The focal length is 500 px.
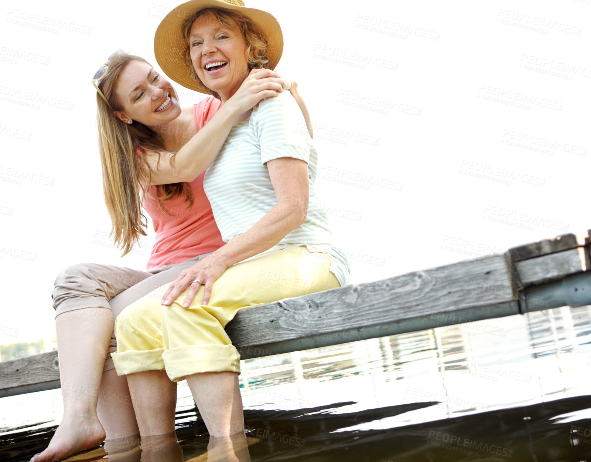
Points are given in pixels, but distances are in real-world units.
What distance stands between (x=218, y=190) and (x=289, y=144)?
33cm

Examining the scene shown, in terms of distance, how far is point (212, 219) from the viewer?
226 cm

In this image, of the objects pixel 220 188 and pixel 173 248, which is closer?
pixel 220 188

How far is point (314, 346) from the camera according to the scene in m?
1.50

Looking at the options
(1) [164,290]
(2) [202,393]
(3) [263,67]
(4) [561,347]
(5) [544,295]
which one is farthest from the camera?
(4) [561,347]

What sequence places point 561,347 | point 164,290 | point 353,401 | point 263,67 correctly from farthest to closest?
point 561,347 > point 353,401 > point 263,67 > point 164,290

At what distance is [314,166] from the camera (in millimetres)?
1841

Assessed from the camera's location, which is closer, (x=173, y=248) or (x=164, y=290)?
(x=164, y=290)

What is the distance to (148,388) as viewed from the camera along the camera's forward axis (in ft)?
5.15

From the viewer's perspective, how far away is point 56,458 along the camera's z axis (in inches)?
58.7

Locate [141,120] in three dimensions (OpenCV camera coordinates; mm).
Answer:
(-667, -476, 2152)

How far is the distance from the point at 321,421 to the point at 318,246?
770 mm

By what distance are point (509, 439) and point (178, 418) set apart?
6.03ft

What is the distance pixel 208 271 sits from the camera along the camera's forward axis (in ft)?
4.87

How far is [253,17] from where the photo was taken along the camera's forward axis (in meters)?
1.91

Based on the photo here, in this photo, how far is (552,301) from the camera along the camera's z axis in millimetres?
1101

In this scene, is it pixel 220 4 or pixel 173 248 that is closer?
pixel 220 4

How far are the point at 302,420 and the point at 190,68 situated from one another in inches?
63.5

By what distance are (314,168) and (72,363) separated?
1.08 meters

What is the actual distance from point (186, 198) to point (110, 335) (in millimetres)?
671

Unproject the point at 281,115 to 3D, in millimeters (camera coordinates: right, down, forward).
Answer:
(-47, -378, 1636)

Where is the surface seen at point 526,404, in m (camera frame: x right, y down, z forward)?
(0.80, 0.60, 1.72)

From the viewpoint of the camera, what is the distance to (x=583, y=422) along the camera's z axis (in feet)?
4.42
